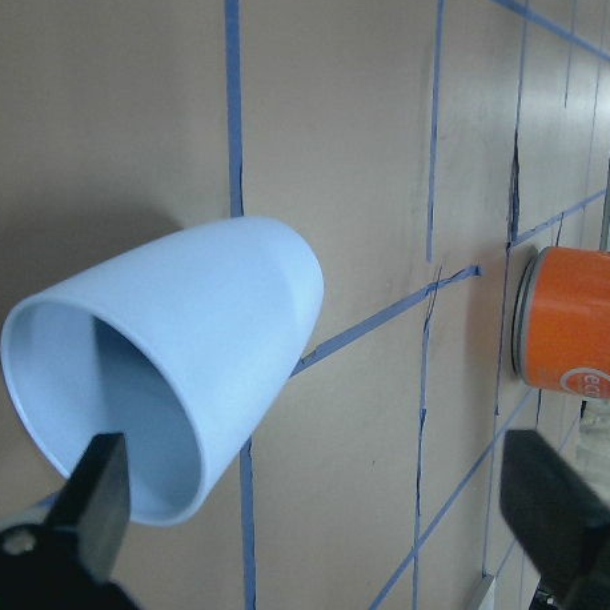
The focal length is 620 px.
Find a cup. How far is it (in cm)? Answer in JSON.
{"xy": [168, 346], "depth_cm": 16.5}
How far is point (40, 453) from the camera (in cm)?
22.0
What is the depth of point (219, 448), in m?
0.176
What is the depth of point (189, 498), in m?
0.185
